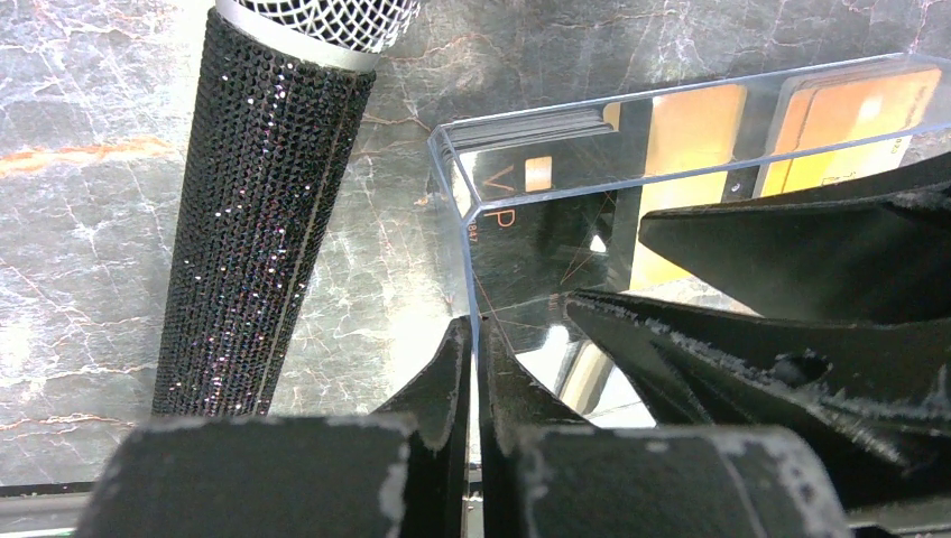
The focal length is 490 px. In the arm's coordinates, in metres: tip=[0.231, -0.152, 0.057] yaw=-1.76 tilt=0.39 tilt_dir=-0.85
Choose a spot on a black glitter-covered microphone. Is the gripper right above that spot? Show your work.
Black glitter-covered microphone: pixel (292, 49)
Spot straight below the gripper: (445, 247)
Gap right in the image ≈ -0.039 m
Gap up in the image ≈ 0.080 m
Image right, in the arm's axes = (cos(yaw), sin(yaw)) = (cos(-1.76), sin(-1.76)) = (-0.188, -0.982)
Image up, in the arm's axes = (-sin(yaw), cos(yaw)) = (0.982, -0.188)
Move = gap right × image right + gap up × image up = -0.039 × (-0.188, -0.982) + 0.080 × (0.982, -0.188) = (0.086, 0.023) m
New position = tip + move = (0.231, -0.152) + (0.086, 0.023) = (0.317, -0.129) m
Distance to move = √(0.086² + 0.023²) = 0.089 m
Lined up (within 0.02 m)? 0.089 ≥ 0.02, so no
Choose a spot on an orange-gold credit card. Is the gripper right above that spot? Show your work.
Orange-gold credit card: pixel (694, 118)
Spot straight below the gripper: (445, 247)
Gap right in the image ≈ 0.094 m
Gap up in the image ≈ 0.046 m
Image right, in the arm's axes = (cos(yaw), sin(yaw)) = (cos(-1.76), sin(-1.76)) = (-0.188, -0.982)
Image up, in the arm's axes = (-sin(yaw), cos(yaw)) = (0.982, -0.188)
Move = gap right × image right + gap up × image up = 0.094 × (-0.188, -0.982) + 0.046 × (0.982, -0.188) = (0.027, -0.101) m
New position = tip + move = (0.231, -0.152) + (0.027, -0.101) = (0.258, -0.253) m
Distance to move = √(0.027² + (-0.101)²) = 0.105 m
Lined up (within 0.02 m)? 0.105 ≥ 0.02, so no
